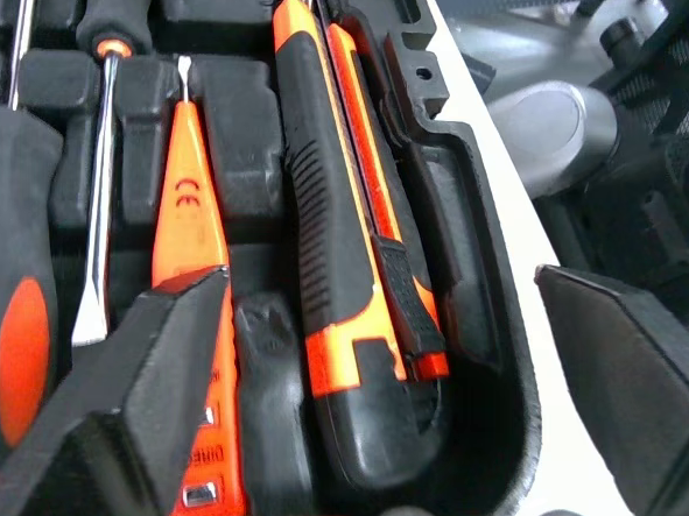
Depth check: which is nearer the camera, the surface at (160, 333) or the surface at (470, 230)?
The surface at (160, 333) is nearer the lens.

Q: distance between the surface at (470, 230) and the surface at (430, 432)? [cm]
Roughly 5.4 centimeters.

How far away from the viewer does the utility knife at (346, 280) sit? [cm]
Close to 10.3 centimeters.

